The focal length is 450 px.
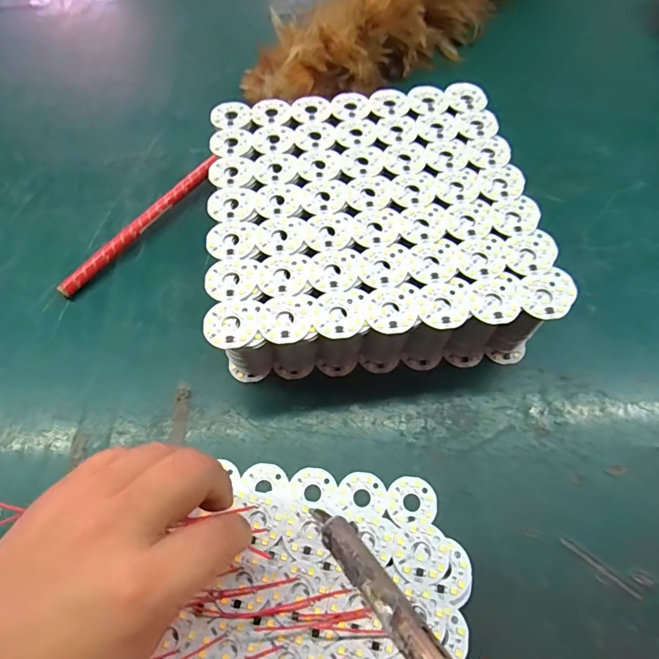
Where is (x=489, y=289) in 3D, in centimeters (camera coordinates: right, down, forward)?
(9.6, -2.4, 27.1)

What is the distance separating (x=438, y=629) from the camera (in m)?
0.231

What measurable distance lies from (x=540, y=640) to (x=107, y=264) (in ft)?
1.257

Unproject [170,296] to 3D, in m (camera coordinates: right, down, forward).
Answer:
(-0.123, -0.026, 0.349)

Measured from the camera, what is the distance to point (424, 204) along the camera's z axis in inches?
11.95

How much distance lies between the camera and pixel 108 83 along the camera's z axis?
0.471 meters

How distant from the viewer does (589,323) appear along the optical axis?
34.6 cm

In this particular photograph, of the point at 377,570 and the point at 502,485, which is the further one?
the point at 502,485

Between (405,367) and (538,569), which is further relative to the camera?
(405,367)

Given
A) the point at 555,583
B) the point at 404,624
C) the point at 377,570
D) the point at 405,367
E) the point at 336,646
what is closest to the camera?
the point at 404,624

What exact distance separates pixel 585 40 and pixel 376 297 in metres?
0.478

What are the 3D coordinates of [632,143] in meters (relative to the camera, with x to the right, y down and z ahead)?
(0.295, -0.181, 0.441)

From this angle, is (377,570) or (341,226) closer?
(377,570)

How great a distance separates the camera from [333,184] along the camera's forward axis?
0.312 metres

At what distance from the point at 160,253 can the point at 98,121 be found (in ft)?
0.599

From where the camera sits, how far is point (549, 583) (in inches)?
10.31

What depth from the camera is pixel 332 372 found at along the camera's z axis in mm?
321

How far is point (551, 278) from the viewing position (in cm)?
27.6

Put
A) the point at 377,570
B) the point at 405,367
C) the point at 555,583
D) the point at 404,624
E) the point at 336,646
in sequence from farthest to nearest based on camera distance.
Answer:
the point at 405,367
the point at 555,583
the point at 336,646
the point at 377,570
the point at 404,624

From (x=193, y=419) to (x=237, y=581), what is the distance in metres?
0.107

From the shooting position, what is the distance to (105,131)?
1.439 ft

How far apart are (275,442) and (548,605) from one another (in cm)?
18.5

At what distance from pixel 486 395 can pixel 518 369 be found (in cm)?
3.2
